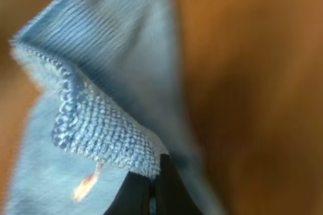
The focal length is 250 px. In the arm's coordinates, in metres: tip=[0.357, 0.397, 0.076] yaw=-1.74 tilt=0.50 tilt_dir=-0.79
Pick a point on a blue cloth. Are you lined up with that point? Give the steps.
Blue cloth: pixel (113, 75)
Going straight down, the gripper lands at: (112, 128)
Offset right in the picture ≈ 0.001 m
Offset up in the picture ≈ 0.037 m
Picture right, in the arm's axes = (cos(yaw), sin(yaw)) = (cos(-1.74), sin(-1.74)) = (-0.168, -0.986)
Picture up, in the arm's axes = (-sin(yaw), cos(yaw)) = (0.986, -0.168)
Move = offset right · picture right + offset up · picture up = 0.001 · (-0.168, -0.986) + 0.037 · (0.986, -0.168) = (0.036, -0.007) m
New position = tip + move = (0.357, 0.397) + (0.036, -0.007) = (0.393, 0.390) m
Distance to move = √(0.036² + (-0.007)²) = 0.037 m
Lined up (within 0.02 m)? 0.037 ≥ 0.02, so no
